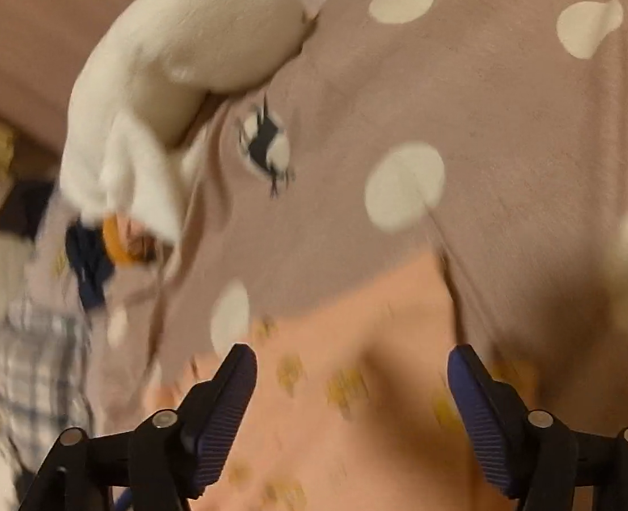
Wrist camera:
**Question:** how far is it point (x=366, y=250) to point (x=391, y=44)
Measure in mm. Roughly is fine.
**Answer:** 178 mm

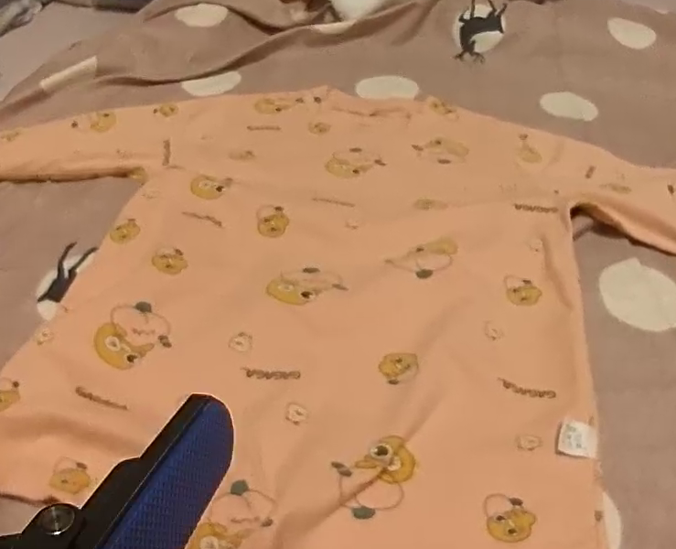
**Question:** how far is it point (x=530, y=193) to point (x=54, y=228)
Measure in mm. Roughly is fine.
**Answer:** 379 mm

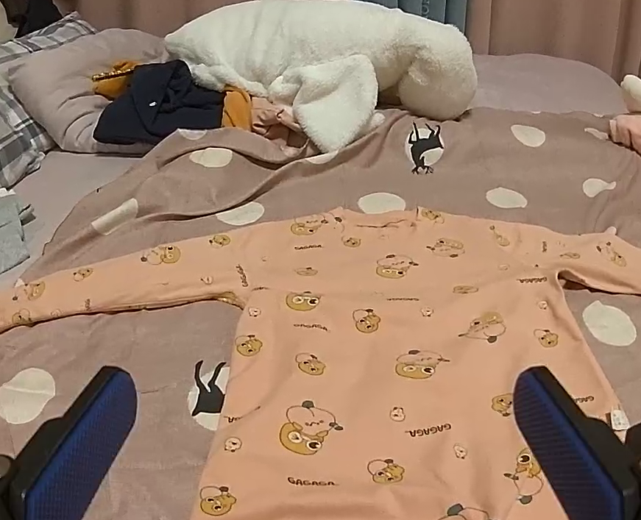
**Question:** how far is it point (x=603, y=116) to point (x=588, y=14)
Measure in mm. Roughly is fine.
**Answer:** 742 mm

